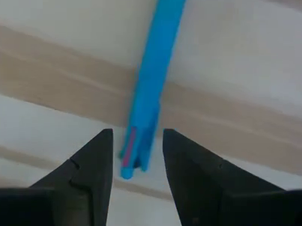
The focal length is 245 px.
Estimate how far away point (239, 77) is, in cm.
13.7
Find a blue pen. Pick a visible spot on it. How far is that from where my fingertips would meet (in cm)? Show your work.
Where the fingertips would meet: at (138, 138), depth ≈ 10.9 cm
Blue pen: at (152, 73), depth ≈ 12.9 cm
Forward = object depth − fingertip depth = 12.9 − 10.9 = 2.0 cm
Right of the fingertips ≈ 0.9 cm
Down from the fingertips ≈ -3.1 cm
Distance = √(forward² + right² + down²) = √(2.0² + 0.9² + (-3.1)²) = 3.8 cm
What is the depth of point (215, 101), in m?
0.142
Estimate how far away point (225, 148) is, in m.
0.152
